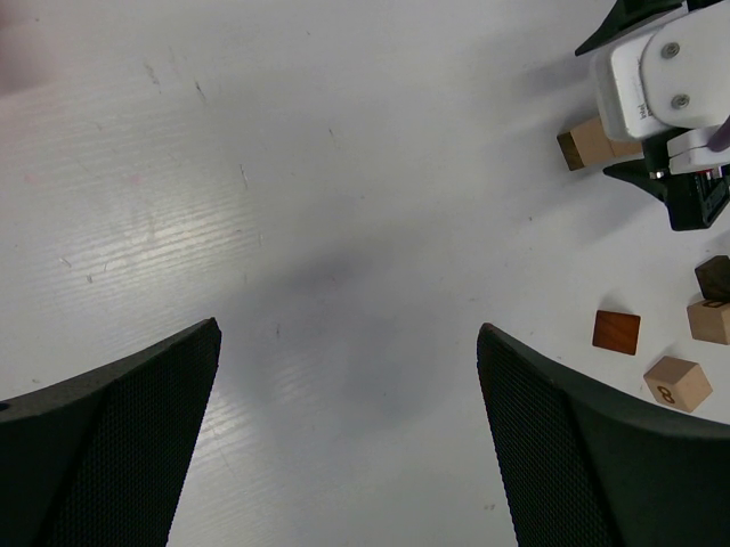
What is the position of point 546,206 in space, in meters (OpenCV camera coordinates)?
(0.142, -0.054, 0.345)

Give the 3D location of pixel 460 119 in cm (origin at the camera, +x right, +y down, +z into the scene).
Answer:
(7.0, -11.4, 32.3)

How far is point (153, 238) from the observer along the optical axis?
271mm

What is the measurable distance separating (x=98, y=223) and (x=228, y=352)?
4.30 inches

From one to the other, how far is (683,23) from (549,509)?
181 millimetres

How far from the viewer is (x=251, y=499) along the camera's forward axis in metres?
0.29

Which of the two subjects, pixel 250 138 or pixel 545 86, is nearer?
pixel 250 138

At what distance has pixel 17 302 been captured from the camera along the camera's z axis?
253 mm

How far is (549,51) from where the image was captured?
0.34 meters

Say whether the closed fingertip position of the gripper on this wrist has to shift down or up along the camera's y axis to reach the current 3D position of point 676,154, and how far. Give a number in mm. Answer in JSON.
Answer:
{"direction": "up", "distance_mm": 71}

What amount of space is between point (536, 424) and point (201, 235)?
23.6cm

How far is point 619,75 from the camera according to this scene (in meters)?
0.18

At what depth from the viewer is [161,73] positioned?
269mm

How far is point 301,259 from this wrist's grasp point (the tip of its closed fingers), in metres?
0.15

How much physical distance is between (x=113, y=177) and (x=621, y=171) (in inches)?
13.31

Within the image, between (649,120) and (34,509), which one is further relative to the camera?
(649,120)

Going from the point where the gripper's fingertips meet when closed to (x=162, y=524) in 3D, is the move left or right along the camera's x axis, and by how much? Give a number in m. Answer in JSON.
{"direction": "left", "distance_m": 0.044}

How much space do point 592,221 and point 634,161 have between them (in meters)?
0.06

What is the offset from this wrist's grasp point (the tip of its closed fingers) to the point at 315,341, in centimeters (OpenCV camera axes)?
(-2.6, 2.6, 15.0)

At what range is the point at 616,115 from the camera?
0.617ft

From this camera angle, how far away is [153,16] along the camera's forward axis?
267mm

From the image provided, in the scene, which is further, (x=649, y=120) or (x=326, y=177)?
(x=326, y=177)

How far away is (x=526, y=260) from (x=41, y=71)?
33.8 cm

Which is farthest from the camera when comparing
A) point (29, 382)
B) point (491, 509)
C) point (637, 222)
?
point (637, 222)

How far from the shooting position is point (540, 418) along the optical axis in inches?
3.69

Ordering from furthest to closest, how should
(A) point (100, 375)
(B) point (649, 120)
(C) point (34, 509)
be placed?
1. (B) point (649, 120)
2. (A) point (100, 375)
3. (C) point (34, 509)

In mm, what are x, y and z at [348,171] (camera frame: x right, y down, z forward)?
(-10, -71, 302)
